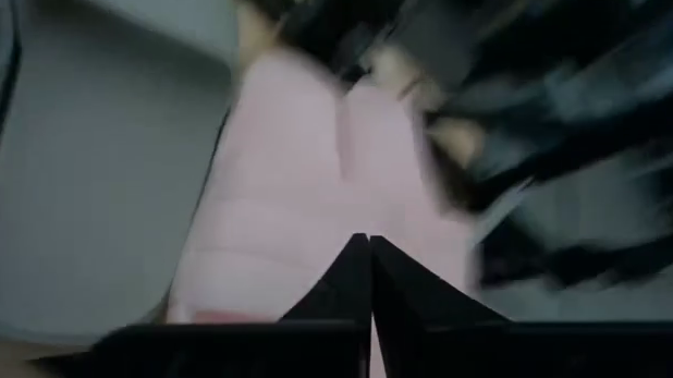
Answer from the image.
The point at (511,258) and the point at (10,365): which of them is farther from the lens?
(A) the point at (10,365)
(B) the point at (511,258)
(B)
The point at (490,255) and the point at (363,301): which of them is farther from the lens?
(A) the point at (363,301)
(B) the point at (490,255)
(B)
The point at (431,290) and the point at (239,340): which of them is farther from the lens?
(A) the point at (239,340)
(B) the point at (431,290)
(B)
